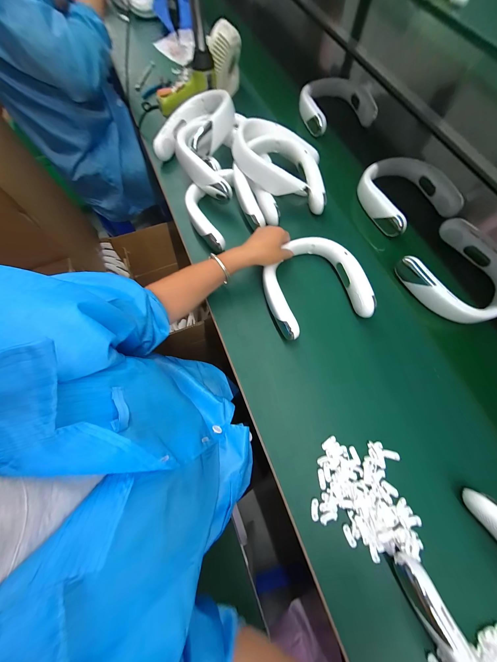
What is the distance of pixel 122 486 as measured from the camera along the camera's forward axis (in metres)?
0.198

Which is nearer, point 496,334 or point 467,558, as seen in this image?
point 467,558

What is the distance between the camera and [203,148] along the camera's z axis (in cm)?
56.1

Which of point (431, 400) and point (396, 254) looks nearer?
point (431, 400)

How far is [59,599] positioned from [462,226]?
2.569ft

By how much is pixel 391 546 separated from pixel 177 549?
1.074 feet

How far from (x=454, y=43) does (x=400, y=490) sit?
1.975 meters

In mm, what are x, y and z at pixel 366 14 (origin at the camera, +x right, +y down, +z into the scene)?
(606, -1623, 1175)

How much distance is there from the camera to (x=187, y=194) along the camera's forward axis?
0.529 metres

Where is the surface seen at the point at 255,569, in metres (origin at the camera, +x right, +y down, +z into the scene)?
(0.029, 0.946, 0.908)

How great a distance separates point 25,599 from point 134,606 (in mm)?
88

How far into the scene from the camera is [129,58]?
0.777 m

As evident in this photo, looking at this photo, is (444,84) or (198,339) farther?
(444,84)

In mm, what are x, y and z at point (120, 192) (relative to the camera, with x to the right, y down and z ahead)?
(-533, -581, 960)

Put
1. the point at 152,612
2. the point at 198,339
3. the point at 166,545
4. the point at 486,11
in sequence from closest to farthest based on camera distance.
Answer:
the point at 152,612, the point at 166,545, the point at 198,339, the point at 486,11

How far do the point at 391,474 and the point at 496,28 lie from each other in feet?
5.951

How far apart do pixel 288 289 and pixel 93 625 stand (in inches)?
20.44

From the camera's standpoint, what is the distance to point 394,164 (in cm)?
57.7

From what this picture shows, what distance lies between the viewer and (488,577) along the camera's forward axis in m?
0.334

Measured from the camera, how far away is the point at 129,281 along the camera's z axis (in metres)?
0.356

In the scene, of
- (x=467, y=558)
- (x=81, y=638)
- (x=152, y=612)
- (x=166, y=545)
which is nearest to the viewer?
(x=81, y=638)

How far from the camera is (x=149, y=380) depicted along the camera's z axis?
28.7 centimetres

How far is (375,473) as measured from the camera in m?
0.381
